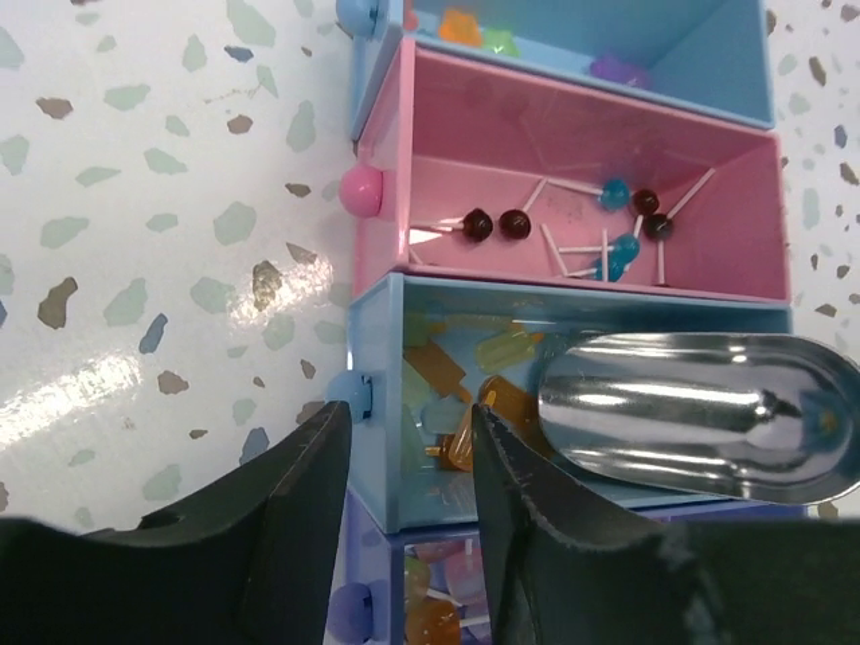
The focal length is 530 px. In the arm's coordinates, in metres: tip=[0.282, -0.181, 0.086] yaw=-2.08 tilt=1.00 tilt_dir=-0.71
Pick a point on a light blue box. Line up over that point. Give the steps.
Light blue box: at (700, 47)
Going straight down, the gripper lands at: (406, 412)
Gap right in the picture ≈ 0.157 m
Gap up in the picture ≈ 0.175 m
Picture right, in the arm's axes = (cos(yaw), sin(yaw)) = (cos(-2.08), sin(-2.08)) = (-0.487, -0.873)
Picture up, in the arm's axes = (-sin(yaw), cos(yaw)) = (0.873, -0.487)
Move = gap right · picture right + gap up · picture up = 0.157 · (-0.487, -0.873) + 0.175 · (0.873, -0.487) = (0.076, -0.222) m
Target = tip + move = (0.282, -0.181) + (0.076, -0.222) = (0.358, -0.403) m
Distance to move = √(0.076² + (-0.222)²) = 0.235 m
Lined up before moving (within 0.02 m)? 0.235 ≥ 0.02, so no
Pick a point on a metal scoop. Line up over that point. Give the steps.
Metal scoop: at (735, 415)
Going straight down, the gripper lands at: (406, 412)
Gap right in the picture ≈ 0.126 m
Gap up in the picture ≈ -0.003 m
Picture right, in the arm's axes = (cos(yaw), sin(yaw)) = (cos(-2.08), sin(-2.08)) = (-0.487, -0.873)
Picture up, in the arm's axes = (-sin(yaw), cos(yaw)) = (0.873, -0.487)
Move = gap right · picture right + gap up · picture up = 0.126 · (-0.487, -0.873) + (-0.003) · (0.873, -0.487) = (-0.064, -0.109) m
Target = tip + move = (0.282, -0.181) + (-0.064, -0.109) = (0.218, -0.290) m
Distance to move = √((-0.064)² + (-0.109)²) = 0.126 m
Lined up before moving (within 0.02 m)? 0.126 ≥ 0.02, so no
